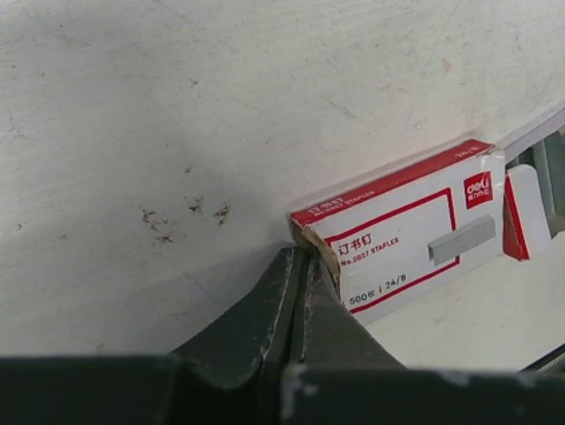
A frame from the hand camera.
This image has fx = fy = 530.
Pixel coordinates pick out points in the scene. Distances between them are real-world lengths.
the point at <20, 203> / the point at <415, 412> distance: 11.2 centimeters
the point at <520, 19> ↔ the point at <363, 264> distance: 9.1 centimeters
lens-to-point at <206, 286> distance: 14.5 centimeters
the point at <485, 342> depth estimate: 19.8 centimeters
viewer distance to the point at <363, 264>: 14.8 centimeters
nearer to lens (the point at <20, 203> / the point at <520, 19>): the point at <20, 203>
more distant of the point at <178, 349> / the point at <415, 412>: the point at <178, 349>
